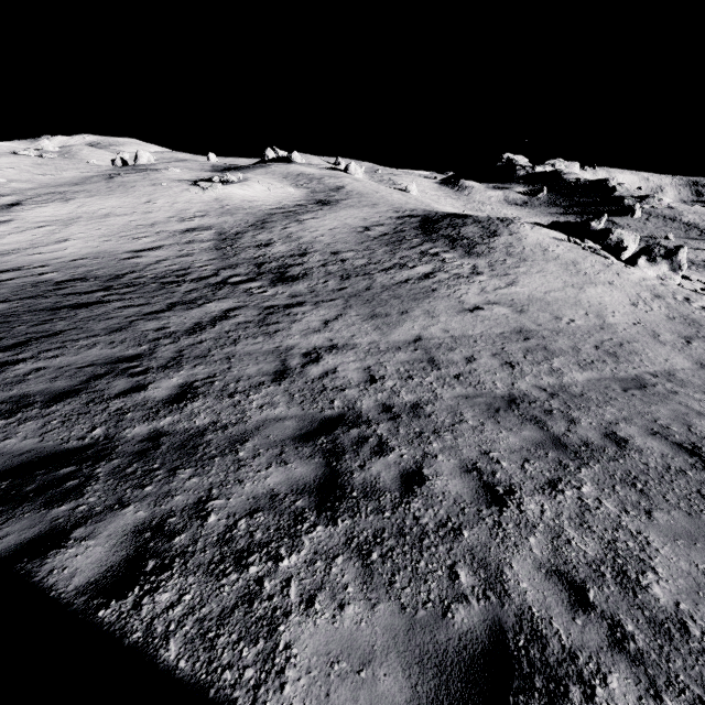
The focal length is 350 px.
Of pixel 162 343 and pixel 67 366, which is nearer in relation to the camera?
pixel 67 366

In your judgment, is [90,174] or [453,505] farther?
[90,174]

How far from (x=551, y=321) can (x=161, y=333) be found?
13.9 m

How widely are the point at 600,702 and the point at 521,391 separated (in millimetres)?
6414

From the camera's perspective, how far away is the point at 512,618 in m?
3.03

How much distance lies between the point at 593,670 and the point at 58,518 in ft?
16.9

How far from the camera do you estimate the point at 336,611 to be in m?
3.00

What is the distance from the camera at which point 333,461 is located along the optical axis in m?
5.23

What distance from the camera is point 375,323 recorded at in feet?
40.7

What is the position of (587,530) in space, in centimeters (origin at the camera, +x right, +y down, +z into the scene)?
(275, 208, 412)

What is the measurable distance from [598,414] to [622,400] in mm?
1351

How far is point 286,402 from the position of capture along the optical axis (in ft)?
23.2

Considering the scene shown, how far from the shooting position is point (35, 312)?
1209 cm

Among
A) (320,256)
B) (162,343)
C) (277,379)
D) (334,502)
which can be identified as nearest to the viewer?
(334,502)

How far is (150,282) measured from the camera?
16.3 meters

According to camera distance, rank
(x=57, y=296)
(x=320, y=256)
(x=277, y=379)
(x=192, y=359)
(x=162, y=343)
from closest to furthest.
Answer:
(x=277, y=379) < (x=192, y=359) < (x=162, y=343) < (x=57, y=296) < (x=320, y=256)

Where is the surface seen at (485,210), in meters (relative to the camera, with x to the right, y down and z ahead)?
(29.51, -31.47, 78.38)

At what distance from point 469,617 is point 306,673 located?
1421 millimetres

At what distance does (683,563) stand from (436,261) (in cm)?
1932

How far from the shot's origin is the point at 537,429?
655cm

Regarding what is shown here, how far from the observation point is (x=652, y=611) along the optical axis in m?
3.19

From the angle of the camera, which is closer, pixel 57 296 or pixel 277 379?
pixel 277 379

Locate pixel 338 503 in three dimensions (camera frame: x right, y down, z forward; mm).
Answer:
(-169, 1861, 4332)
